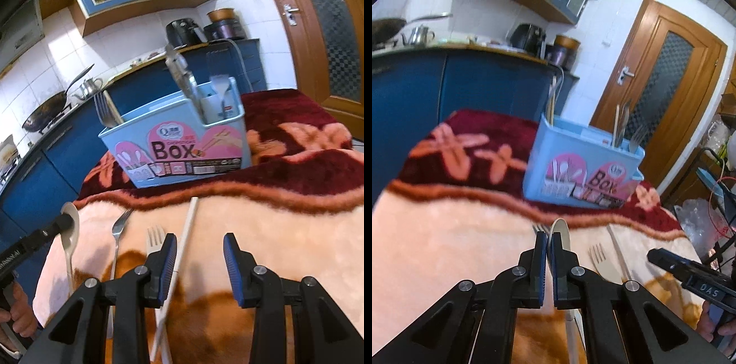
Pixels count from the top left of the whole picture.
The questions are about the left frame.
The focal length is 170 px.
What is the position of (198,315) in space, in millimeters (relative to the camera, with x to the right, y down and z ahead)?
(11, 107, 106)

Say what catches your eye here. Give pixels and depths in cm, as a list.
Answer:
- blue box (176, 148): 20.3 cm
- metal fork (118, 227): 21.3 cm
- beige spoon (69, 238): 15.4 cm

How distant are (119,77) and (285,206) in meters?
0.76

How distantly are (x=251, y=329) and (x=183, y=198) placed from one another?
162mm

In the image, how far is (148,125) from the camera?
18.7cm

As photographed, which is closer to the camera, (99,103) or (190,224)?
(190,224)

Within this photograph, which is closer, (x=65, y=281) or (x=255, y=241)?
(x=255, y=241)

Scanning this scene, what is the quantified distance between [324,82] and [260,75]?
55.1 centimetres

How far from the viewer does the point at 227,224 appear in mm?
160

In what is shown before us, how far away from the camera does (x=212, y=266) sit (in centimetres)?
13.5

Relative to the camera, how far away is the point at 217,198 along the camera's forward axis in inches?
7.42

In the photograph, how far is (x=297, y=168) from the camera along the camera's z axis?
0.17 m

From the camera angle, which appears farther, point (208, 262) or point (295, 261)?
point (208, 262)

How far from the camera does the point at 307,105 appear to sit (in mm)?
263

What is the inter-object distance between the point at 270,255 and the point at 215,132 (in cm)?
13.7

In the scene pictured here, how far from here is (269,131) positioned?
245 mm

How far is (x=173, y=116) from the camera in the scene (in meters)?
0.17

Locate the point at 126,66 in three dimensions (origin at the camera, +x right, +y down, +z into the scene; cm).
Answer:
(-43.4, -86.5, 102.5)
